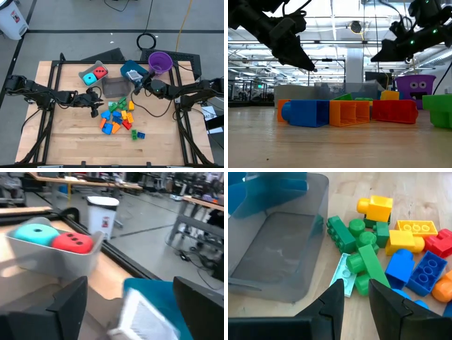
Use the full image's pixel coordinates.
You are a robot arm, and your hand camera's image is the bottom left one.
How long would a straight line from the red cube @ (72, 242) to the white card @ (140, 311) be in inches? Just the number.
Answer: 7.8
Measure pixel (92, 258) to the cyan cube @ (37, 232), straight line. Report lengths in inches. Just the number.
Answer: 5.3
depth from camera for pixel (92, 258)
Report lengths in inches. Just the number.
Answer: 13.4
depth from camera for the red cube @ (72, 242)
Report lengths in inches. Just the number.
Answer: 12.9
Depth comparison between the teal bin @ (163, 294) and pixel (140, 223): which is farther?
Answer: pixel (140, 223)
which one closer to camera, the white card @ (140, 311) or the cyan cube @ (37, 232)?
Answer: white card
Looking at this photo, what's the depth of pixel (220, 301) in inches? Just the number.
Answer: 2.6
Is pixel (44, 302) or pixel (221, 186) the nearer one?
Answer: pixel (44, 302)
